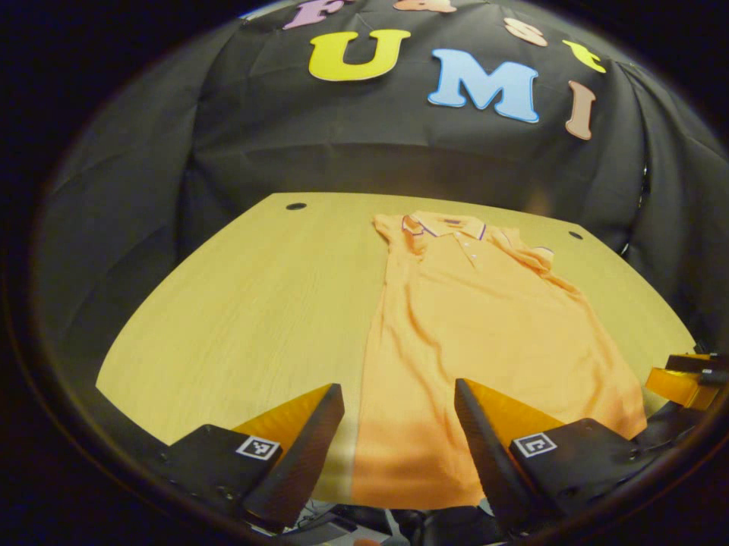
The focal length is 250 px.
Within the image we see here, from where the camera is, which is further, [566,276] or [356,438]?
[566,276]

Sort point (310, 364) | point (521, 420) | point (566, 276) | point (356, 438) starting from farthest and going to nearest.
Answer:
1. point (566, 276)
2. point (310, 364)
3. point (356, 438)
4. point (521, 420)

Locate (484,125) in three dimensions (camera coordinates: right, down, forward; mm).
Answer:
(351, -533, 555)

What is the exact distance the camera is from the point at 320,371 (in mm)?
231

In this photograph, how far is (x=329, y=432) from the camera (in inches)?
4.11

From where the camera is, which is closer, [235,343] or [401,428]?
[401,428]

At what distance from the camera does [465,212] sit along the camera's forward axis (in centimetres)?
65.0

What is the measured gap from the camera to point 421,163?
67.5 centimetres

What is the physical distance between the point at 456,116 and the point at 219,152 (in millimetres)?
849

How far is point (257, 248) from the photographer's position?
17.80 inches

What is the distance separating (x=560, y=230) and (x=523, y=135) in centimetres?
39.0

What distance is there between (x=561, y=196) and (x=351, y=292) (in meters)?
0.894

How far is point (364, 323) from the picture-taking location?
0.956 ft

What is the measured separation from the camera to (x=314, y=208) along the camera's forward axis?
64.4 centimetres

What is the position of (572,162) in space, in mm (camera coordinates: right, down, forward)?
(741, -483, 550)

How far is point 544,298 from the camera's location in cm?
31.5

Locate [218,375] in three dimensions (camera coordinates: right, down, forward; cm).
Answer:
(-16.9, 12.6, 21.3)

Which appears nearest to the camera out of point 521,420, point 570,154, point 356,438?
point 521,420

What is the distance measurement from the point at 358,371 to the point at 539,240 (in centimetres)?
59.6

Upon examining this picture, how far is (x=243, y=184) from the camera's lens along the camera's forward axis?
2.579ft

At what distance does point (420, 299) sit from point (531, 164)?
2.383 ft

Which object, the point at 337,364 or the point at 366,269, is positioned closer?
the point at 337,364

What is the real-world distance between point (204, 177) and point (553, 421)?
115.0 cm
